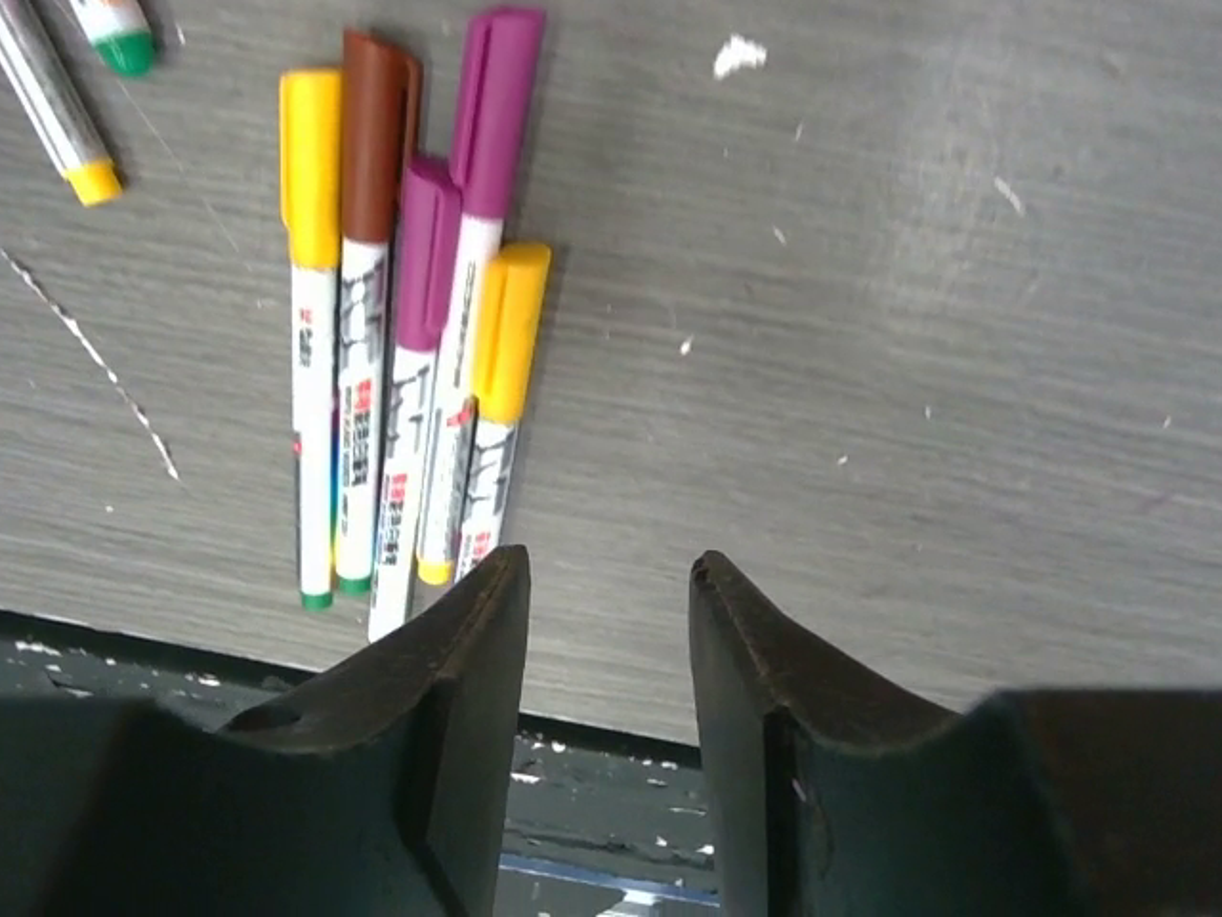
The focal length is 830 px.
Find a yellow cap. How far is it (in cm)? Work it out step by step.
Pixel: (312, 86)
Opposite edges: (311, 69), (311, 268)
Span in the image = 268 − 69 = 199 px
Actual span ≈ 4.1 cm
Distance from the camera = focal length × actual span / span in the image = 830 × 4.1 / 199 = 17.1 cm
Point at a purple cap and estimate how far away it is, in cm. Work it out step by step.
Pixel: (497, 96)
Opposite edges: (459, 103), (525, 116)
Span in the image = √((525 − 459)² + (116 − 103)²) = 67 px
Actual span ≈ 1.3 cm
Distance from the camera = focal length × actual span / span in the image = 830 × 1.3 / 67 = 16.1 cm
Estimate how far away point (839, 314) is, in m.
0.190
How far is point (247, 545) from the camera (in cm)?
23.5
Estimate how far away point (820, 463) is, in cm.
20.9
